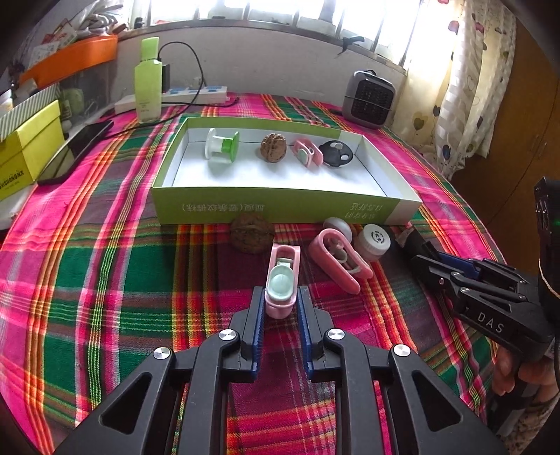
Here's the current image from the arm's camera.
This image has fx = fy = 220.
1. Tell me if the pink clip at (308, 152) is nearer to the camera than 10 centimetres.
no
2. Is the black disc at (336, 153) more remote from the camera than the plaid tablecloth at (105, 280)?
yes
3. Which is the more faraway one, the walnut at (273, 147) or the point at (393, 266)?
I'd go with the walnut at (273, 147).
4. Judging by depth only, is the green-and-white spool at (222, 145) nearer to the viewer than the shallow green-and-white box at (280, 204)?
no
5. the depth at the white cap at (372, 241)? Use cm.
The white cap at (372, 241) sits about 16 centimetres away.
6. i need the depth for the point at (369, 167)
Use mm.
It's 267 millimetres away.
